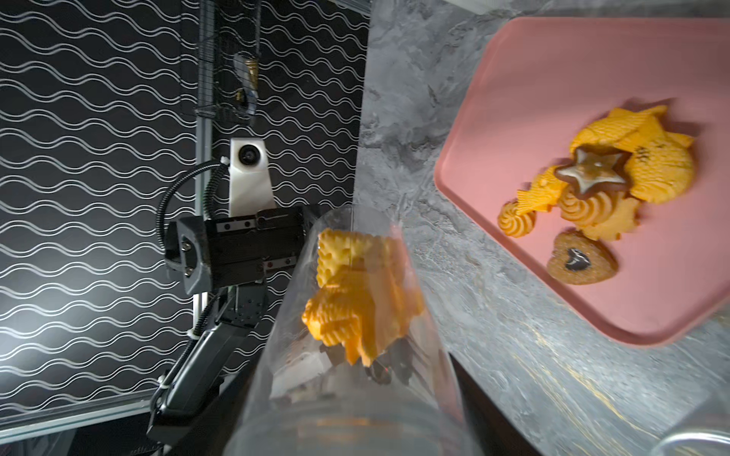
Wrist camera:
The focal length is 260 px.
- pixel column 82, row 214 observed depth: 53.9 cm
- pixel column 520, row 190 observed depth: 29.0 cm
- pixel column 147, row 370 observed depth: 63.1 cm
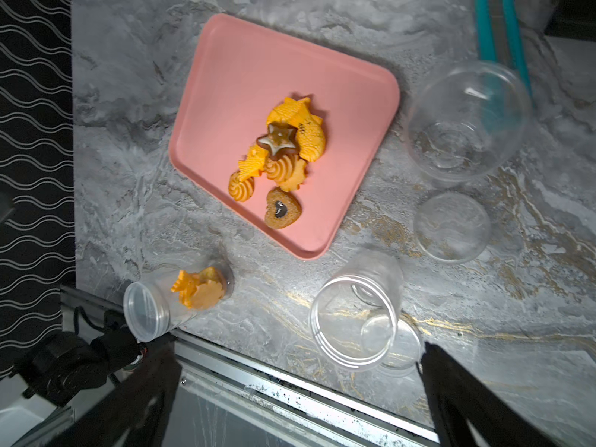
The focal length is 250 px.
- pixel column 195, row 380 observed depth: 42.2 cm
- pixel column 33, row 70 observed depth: 54.9 cm
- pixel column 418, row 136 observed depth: 25.8 cm
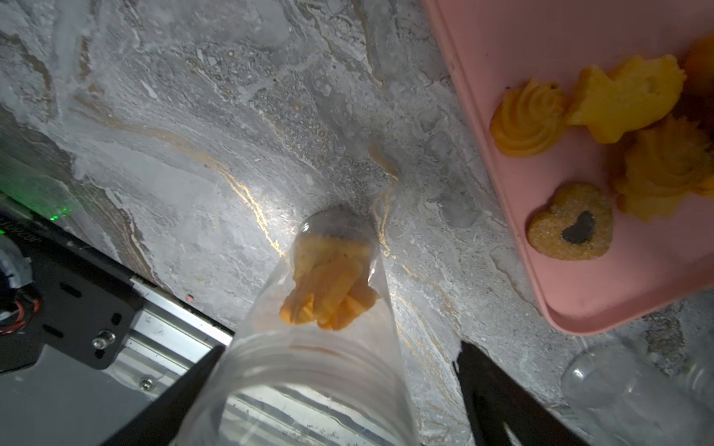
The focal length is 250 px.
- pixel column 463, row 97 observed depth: 14.3 cm
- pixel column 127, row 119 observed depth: 15.5 cm
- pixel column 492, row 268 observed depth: 18.0 cm
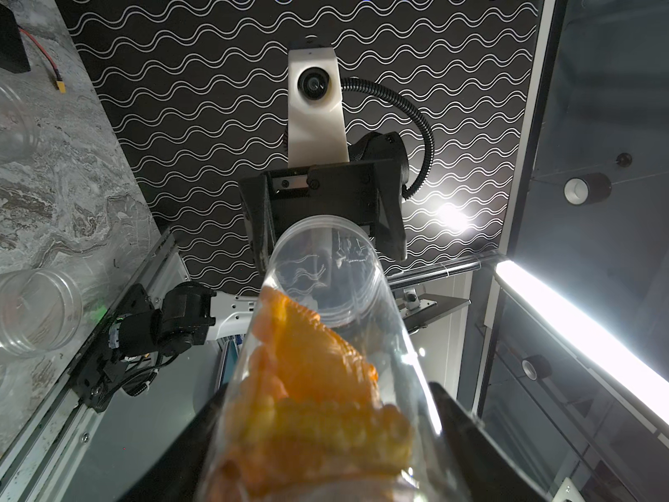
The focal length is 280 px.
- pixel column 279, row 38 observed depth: 55.4 cm
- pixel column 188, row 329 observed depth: 45.1 cm
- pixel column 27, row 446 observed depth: 30.8 cm
